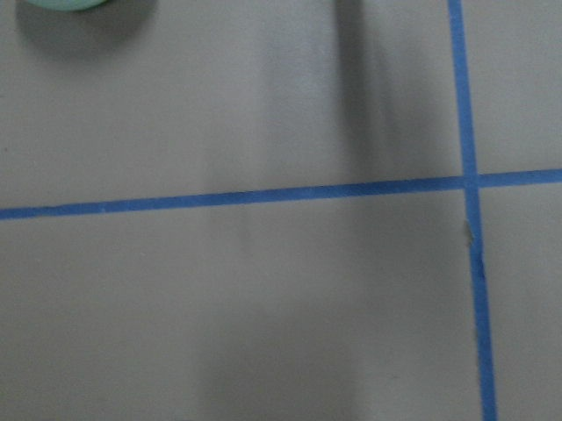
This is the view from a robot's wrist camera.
- Estimate how far from the lens the spot at pixel (529, 47) is. Answer in meters. Roughly is fine. Format: JSON
- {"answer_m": 0.30}
- Less than 0.1 m from the camera: is that where the spot at pixel (240, 402) is? Format: JSON
- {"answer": false}
- Checking: how far is the spot at pixel (186, 146) from the spot at pixel (311, 120) (meters)? Roughly is fine. Format: JSON
- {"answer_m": 0.10}
- Estimate the distance from the camera to the spot at pixel (345, 147). Answer in meters. Roughly is fine. Format: JSON
- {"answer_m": 0.31}
- Tell me the distance from the camera to the spot at pixel (186, 146). Answer in meters. Roughly is fine. Format: JSON
- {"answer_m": 0.33}
- which of the spot at pixel (68, 49) and the spot at pixel (345, 338) does the camera see from farther away
Format: JSON
- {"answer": "spot at pixel (68, 49)"}
- The spot at pixel (529, 47) from the spot at pixel (345, 147), distance (meters)? Roughly is fine. Format: JSON
- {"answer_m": 0.15}
